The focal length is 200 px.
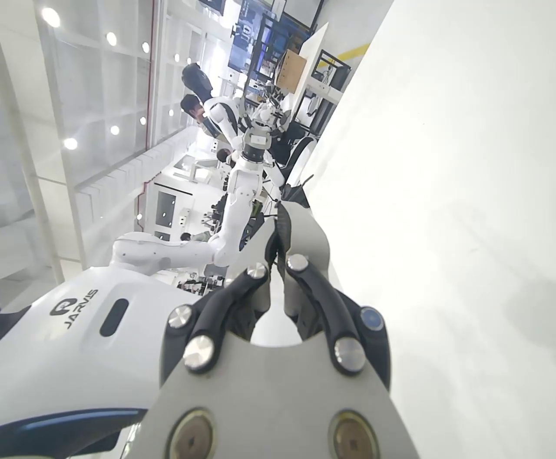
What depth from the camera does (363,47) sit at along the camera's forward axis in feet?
6.800

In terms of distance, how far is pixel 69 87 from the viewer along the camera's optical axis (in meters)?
2.615

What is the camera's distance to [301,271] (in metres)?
0.083

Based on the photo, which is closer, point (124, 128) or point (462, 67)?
point (462, 67)

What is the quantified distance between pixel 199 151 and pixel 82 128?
2322 mm

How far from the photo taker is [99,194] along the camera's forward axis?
3.390 metres

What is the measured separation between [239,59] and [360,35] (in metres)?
2.830

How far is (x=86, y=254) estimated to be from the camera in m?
3.567

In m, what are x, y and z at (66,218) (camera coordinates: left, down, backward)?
(3.481, 0.061, -2.982)

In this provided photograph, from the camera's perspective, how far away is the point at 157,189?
15.654ft

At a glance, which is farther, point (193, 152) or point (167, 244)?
point (193, 152)

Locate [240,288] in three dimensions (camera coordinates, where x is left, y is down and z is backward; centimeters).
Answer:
(2.1, 2.9, -7.7)

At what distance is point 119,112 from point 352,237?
4.903m

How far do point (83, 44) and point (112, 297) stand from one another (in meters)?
4.144

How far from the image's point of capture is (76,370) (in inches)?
11.51

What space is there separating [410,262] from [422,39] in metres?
0.385

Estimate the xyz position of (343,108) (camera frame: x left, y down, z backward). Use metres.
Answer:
(-0.151, -0.312, -0.563)

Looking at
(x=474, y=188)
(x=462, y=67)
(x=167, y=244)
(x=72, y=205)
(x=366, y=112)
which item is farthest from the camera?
(x=72, y=205)

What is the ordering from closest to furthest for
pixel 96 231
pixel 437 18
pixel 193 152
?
pixel 437 18
pixel 96 231
pixel 193 152

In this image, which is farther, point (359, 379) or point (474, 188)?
point (474, 188)

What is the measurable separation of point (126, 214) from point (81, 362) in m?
5.203

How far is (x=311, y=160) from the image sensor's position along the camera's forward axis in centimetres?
71.5

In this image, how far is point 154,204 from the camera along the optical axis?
488.3 centimetres
